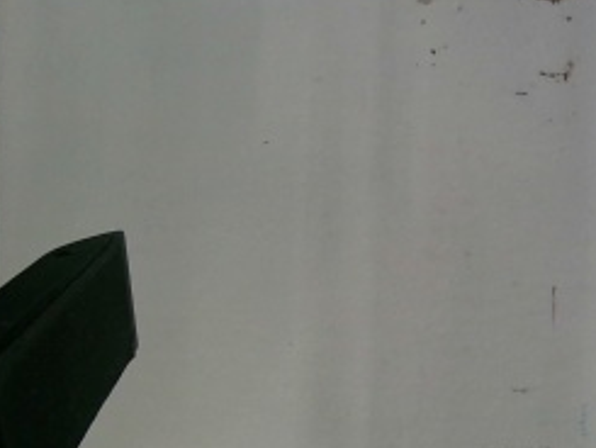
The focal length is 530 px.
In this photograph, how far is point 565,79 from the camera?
0.219 metres

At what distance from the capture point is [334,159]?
0.226 metres

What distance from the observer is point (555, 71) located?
219mm

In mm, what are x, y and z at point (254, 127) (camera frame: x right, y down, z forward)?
(-18, -41, 227)

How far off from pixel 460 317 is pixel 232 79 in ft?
0.463

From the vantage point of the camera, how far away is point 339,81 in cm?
22.5

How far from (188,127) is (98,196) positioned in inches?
1.91

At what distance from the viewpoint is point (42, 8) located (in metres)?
0.232

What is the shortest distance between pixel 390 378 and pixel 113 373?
6.19 inches

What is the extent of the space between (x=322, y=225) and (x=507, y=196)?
80 millimetres

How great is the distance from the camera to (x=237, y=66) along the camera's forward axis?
227 millimetres

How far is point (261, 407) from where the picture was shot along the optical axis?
0.229 meters

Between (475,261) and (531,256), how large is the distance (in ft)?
0.079

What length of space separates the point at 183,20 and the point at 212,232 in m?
0.091

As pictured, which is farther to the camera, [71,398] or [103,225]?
[103,225]

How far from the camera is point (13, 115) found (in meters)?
0.233

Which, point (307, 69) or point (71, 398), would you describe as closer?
point (71, 398)

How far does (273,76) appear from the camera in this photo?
22.6 centimetres

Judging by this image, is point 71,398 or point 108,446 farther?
point 108,446

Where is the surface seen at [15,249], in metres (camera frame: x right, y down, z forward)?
(-0.121, 0.011, 0.234)

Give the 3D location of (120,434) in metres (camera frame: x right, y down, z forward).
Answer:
(-0.076, 0.091, 0.233)
